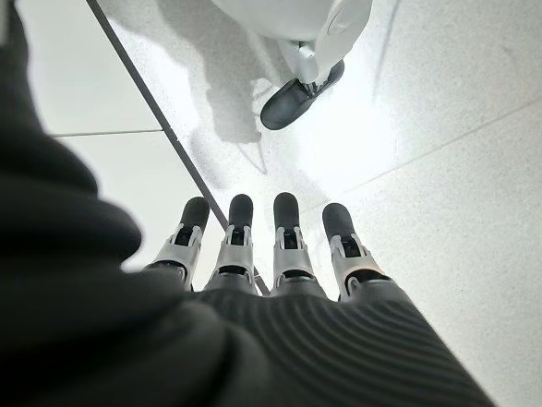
Operator: Is distance camera to the floor at (448,133) smaller than 1000 millimetres? Return JSON.
Robot: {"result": true}
Operator: Distance of the spot at pixel (211,93) from the lens? Give it in millimetres. Return JSON.
Robot: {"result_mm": 578}
Operator: Depth reading at the spot at pixel (482,333)? Give it in millimetres. Return JSON.
Robot: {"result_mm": 639}
Operator: Depth to the spot at pixel (459,202), please. Give it in millimetres. Return JSON.
Robot: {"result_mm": 594}
Operator: Give an estimate of the distance between the floor at (448,133) and the spot at pixel (512,85). Give it in millimetres. Return JSON.
Robot: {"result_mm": 121}
Operator: i need the depth for the spot at pixel (310,136)
Give it in millimetres. Return JSON.
Robot: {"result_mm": 584}
